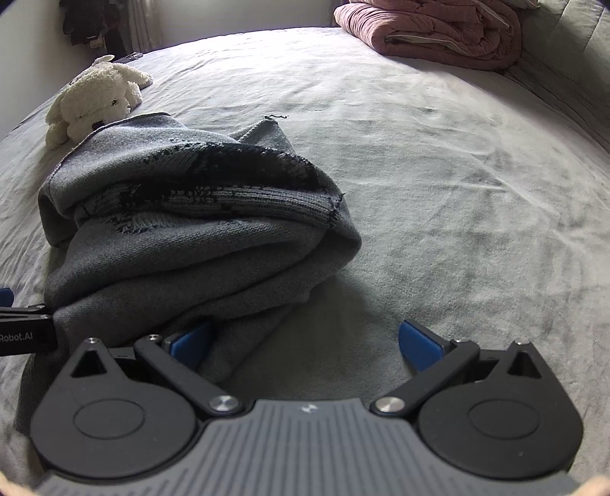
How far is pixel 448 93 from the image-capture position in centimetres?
39.7

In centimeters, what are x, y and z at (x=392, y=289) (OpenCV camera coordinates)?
(5.1, 2.1, 16.1)

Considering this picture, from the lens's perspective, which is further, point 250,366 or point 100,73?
point 100,73

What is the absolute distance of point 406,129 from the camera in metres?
0.29

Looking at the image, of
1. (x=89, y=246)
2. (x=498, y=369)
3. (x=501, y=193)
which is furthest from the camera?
(x=501, y=193)

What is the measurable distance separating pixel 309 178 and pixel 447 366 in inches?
4.94

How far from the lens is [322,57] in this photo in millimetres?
534

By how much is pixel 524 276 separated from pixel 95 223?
0.953 ft

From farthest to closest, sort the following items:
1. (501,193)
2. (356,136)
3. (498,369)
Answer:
(356,136), (501,193), (498,369)

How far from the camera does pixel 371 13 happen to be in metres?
0.59

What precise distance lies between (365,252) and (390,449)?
0.14 m

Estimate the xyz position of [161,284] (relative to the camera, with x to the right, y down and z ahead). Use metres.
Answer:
(-0.066, 0.014, 0.118)

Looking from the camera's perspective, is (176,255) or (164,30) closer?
(176,255)

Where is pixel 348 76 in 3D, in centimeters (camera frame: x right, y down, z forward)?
(7.4, -31.1, 42.5)

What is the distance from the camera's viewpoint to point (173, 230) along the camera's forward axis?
0.13 metres

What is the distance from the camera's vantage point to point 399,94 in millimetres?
371

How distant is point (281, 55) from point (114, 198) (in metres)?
0.63

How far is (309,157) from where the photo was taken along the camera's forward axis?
25.1 cm

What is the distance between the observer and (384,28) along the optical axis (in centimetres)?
54.9

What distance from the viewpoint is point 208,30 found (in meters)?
1.69

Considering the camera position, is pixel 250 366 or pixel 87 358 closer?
pixel 87 358

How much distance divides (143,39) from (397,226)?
2.61m

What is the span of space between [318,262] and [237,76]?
470mm
